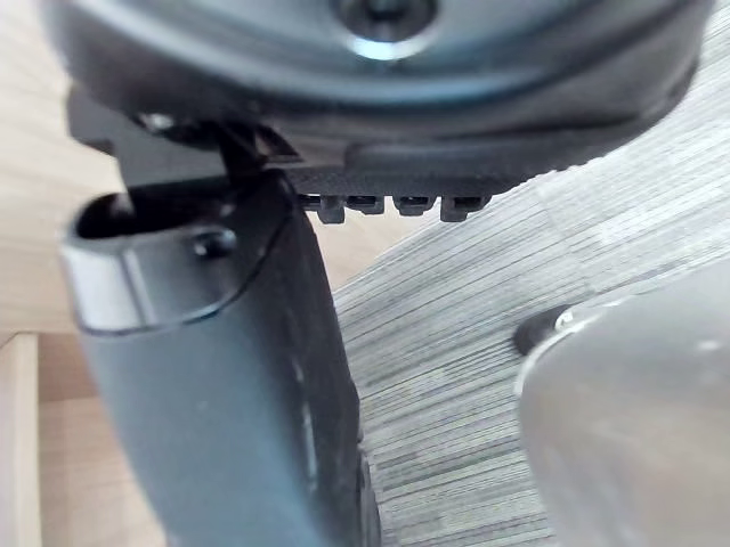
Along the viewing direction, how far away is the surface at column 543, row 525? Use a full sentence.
Looking through the camera, the surface at column 543, row 525 is about 523 millimetres away.
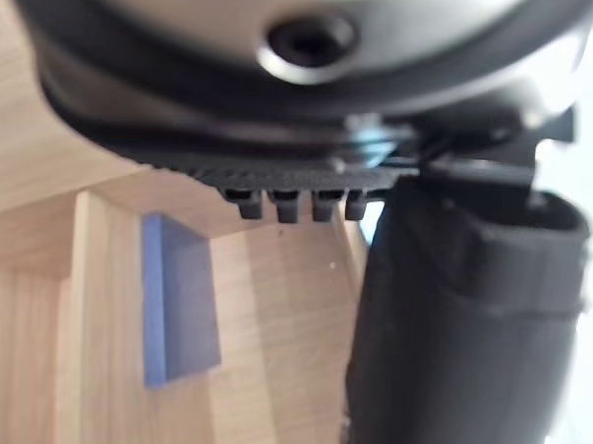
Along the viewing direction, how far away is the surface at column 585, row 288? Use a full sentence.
Looking through the camera, the surface at column 585, row 288 is about 48 millimetres away.
